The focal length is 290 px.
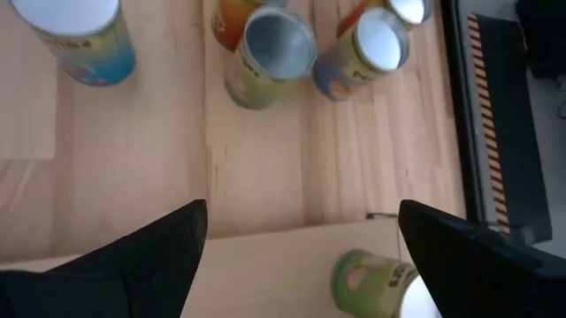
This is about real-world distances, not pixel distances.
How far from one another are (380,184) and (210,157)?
0.23 meters

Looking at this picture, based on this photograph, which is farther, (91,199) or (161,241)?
(91,199)

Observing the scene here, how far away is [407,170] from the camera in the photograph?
1.344 feet

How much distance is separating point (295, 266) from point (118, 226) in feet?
0.58

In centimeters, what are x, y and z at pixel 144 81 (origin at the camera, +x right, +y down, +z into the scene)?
(-14.3, -8.4, 29.9)

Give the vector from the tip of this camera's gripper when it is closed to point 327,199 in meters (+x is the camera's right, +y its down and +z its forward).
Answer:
(0.047, 0.029, 0.250)

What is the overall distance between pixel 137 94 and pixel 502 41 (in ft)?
7.80

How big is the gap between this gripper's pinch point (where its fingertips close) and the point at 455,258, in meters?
0.05

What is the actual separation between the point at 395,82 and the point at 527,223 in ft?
6.45

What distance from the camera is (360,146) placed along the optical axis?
1.265 ft

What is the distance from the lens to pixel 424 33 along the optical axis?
456 mm

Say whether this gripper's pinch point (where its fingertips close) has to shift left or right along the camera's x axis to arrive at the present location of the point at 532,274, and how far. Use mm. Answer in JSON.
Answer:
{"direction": "right", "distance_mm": 40}

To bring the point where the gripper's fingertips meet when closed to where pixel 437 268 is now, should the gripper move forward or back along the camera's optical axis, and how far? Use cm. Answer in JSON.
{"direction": "back", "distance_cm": 2.3}

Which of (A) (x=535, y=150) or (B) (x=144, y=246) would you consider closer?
(B) (x=144, y=246)

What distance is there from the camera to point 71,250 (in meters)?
0.26

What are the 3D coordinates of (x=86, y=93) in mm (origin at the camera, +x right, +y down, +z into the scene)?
(-191, -67, 279)

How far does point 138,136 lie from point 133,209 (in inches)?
2.91

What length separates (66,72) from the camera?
0.28 m

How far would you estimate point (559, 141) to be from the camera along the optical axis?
77.82 inches

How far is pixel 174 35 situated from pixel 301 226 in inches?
10.24

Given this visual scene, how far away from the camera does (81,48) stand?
0.694 ft

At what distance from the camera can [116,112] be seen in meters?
0.29

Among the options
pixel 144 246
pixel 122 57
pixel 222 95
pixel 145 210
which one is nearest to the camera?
pixel 144 246

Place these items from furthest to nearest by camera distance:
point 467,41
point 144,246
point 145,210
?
point 467,41 > point 145,210 > point 144,246

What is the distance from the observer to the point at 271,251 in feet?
0.92

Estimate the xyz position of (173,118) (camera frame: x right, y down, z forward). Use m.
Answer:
(-0.115, -0.046, 0.305)

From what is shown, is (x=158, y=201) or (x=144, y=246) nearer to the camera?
(x=144, y=246)
